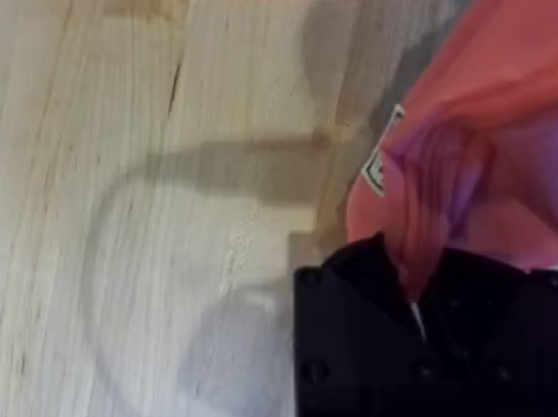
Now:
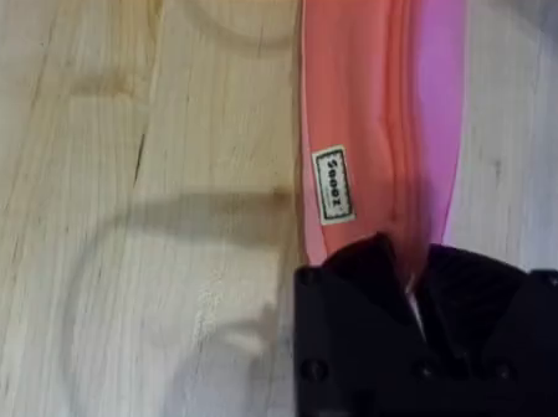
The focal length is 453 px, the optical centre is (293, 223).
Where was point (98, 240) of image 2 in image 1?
[130, 172]
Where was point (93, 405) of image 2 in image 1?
[122, 336]
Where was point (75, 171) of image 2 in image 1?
[107, 98]
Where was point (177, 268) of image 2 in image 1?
[209, 206]
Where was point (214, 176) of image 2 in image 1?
[251, 111]
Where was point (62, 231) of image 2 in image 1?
[94, 160]
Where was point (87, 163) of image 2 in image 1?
[120, 90]
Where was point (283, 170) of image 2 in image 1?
[326, 108]
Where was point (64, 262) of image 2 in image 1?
[94, 192]
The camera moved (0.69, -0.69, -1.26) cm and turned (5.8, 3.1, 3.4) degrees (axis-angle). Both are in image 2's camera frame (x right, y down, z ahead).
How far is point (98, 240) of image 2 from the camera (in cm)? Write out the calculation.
Same point in image 1: (130, 172)
Lens distortion: small
With the camera's turn undone = (130, 172) rotated by (-5.8, -3.1, -3.4) degrees = (101, 228)
Disparity in y = 228 - 240 = -12 px
Pixels from centre = 228 - 223 = 5 px
Depth = (focal length * move down - pixels from centre * move ahead) / disparity = (453 * (-0.69) - 5 * (-1.26)) / (-12) = (-312.57 - (-6.3)) / (-12) = -306.27 / (-12) = 25.5 cm
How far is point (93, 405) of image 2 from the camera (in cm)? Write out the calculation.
Same point in image 1: (122, 336)
Lens distortion: small
With the camera's turn undone = (122, 336) rotated by (-5.8, -3.1, -3.4) degrees = (96, 401)
Disparity in y = 401 - 405 = -4 px, too small to triangulate
Depth ~ 24.7 cm
